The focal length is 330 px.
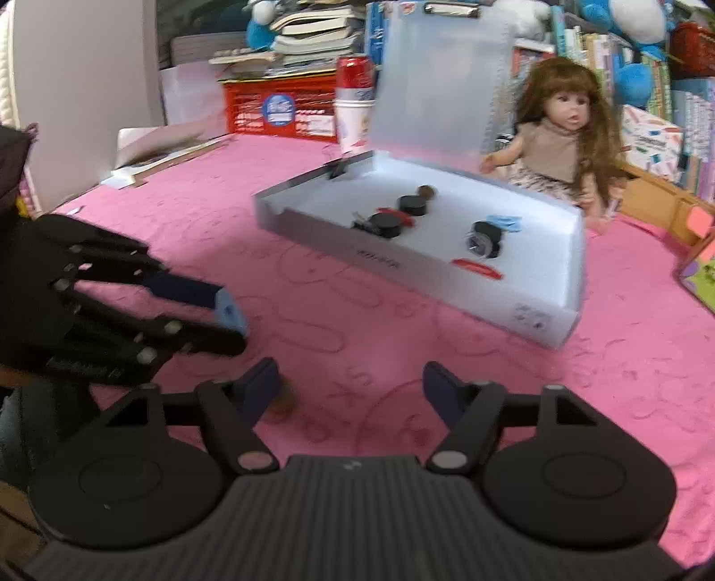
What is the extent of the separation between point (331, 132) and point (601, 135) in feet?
1.63

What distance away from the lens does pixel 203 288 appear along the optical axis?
205 millimetres

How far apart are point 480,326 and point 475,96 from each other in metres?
0.40

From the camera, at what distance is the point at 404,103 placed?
0.50 metres

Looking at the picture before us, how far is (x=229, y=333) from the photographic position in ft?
0.59

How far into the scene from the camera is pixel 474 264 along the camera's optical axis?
10.35 inches

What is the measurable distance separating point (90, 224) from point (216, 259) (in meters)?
0.13

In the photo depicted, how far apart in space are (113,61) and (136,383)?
714mm

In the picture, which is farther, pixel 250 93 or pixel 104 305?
pixel 250 93

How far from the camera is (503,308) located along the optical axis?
209 millimetres

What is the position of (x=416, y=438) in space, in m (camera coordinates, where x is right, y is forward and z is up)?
(0.032, 0.158, -0.079)

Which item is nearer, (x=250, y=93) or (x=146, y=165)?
(x=146, y=165)

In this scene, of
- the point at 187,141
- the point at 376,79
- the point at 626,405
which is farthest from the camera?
the point at 187,141

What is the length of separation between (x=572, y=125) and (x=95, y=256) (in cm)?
52.4

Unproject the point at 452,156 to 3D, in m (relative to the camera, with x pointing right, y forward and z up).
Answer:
(0.154, 0.477, 0.201)

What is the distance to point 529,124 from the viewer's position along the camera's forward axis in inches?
15.68

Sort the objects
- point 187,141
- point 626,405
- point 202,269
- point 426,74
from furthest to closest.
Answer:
point 187,141
point 426,74
point 202,269
point 626,405

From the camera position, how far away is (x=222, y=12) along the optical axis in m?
0.60

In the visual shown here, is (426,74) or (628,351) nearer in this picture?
(628,351)

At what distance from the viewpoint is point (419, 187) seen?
1.257 feet

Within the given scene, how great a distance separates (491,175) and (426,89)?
0.606 ft

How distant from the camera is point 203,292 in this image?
0.20 metres

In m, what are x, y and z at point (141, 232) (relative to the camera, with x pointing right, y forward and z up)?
(-0.250, 0.331, 0.062)
